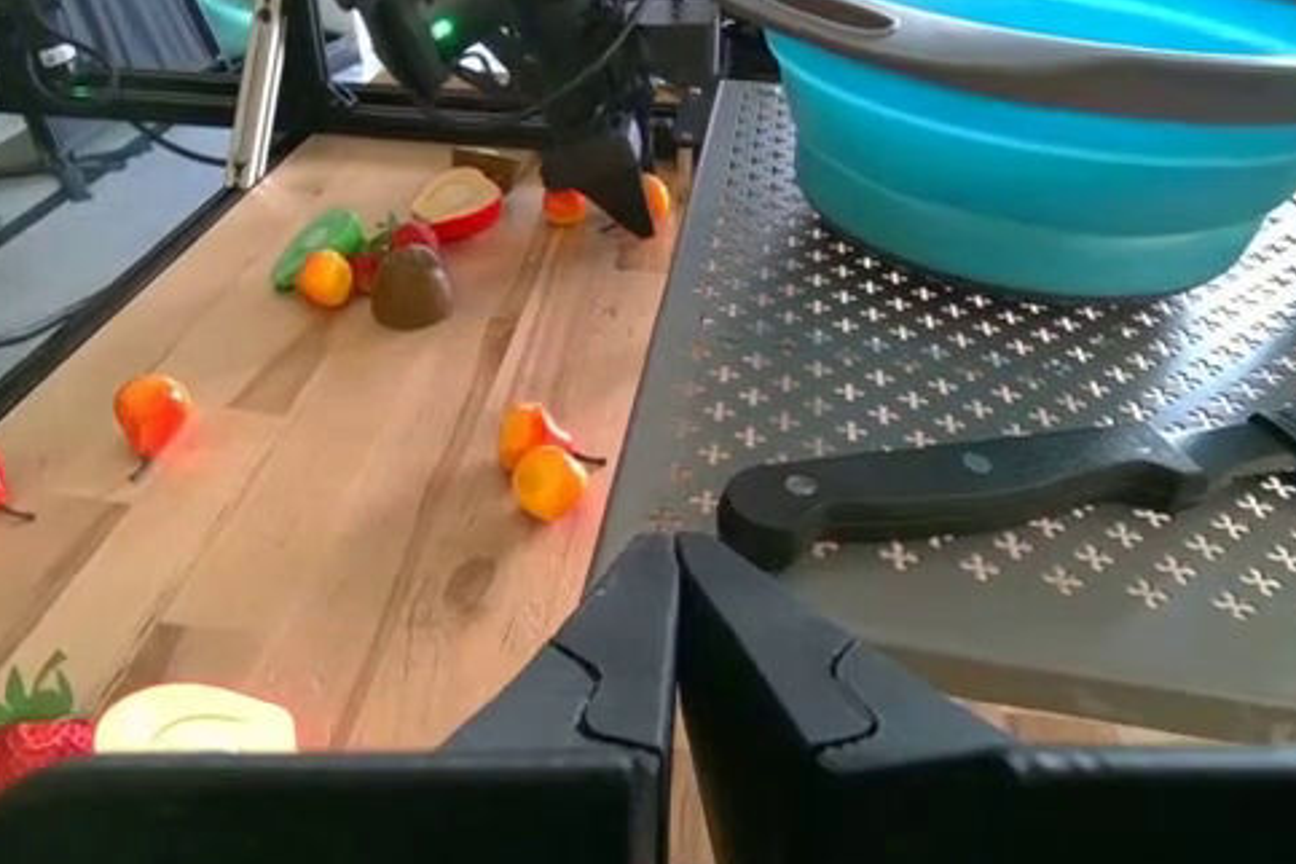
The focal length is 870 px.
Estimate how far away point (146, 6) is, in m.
2.790
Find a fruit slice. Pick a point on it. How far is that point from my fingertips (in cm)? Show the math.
Where the fingertips would meet: at (685, 561), depth ≈ 10.9 cm
Fruit slice: at (457, 202), depth ≈ 55.1 cm
Ahead = object depth − fingertip depth = 55.1 − 10.9 = 44.2 cm
Right of the fingertips ≈ -10.1 cm
Down from the fingertips ≈ -15.1 cm
Distance = √(ahead² + right² + down²) = √(44.2² + (-10.1)² + (-15.1)²) = 47.8 cm
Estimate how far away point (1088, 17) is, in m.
0.320
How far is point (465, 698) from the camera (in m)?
0.300
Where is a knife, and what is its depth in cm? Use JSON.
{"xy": [980, 484], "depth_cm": 17.6}
